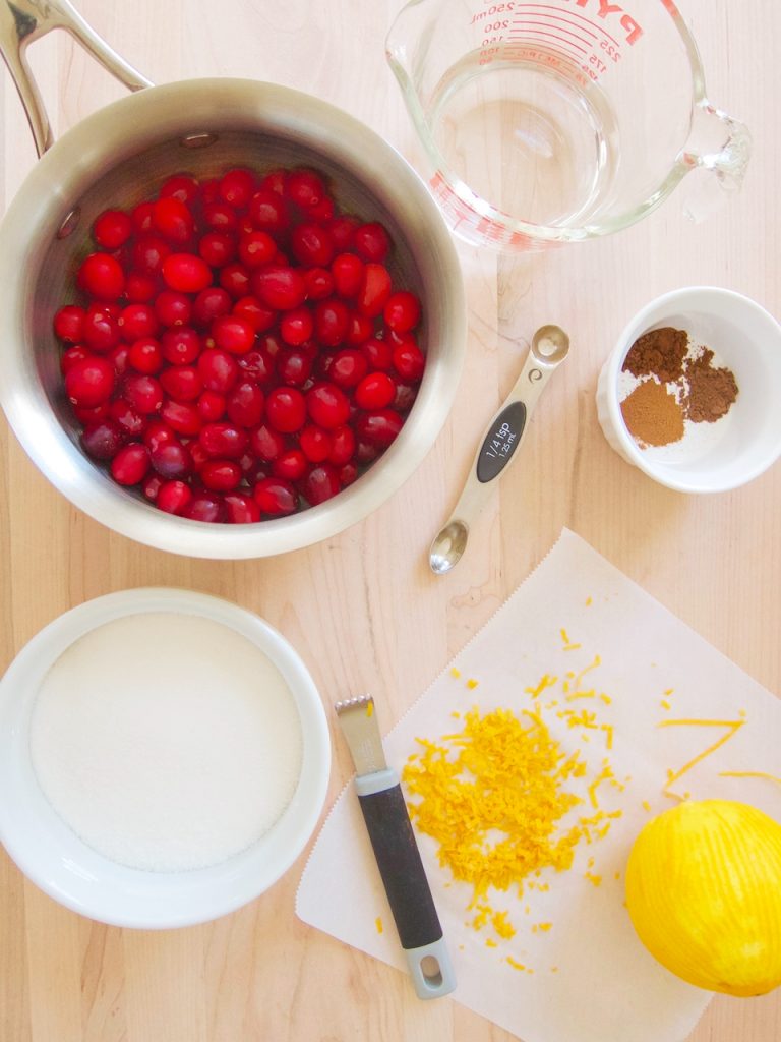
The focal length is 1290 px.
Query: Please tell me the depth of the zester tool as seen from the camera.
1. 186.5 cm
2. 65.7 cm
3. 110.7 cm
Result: 2
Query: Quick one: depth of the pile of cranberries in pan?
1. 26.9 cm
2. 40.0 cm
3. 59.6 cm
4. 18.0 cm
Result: 3
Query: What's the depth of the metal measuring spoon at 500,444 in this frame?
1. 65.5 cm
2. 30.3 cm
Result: 1
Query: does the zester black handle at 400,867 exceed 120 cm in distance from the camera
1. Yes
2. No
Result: 2
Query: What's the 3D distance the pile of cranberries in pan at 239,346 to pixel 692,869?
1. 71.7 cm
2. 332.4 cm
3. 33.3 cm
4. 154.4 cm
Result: 3
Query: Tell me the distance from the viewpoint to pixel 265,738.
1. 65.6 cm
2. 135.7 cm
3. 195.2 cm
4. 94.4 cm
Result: 1
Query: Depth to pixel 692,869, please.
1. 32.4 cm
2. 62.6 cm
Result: 2
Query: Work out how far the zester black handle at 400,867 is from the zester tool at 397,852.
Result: 0.8 cm
